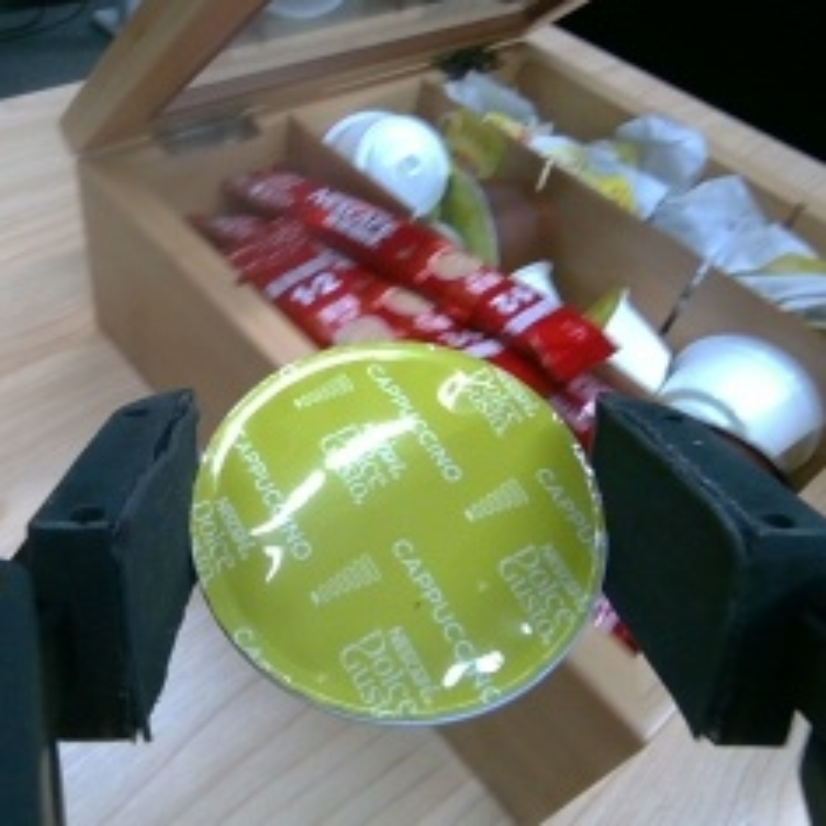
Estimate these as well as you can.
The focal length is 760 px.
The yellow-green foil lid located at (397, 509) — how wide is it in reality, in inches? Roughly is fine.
My estimate is 2 in.
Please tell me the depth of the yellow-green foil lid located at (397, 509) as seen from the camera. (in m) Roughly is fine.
That's 0.09 m.
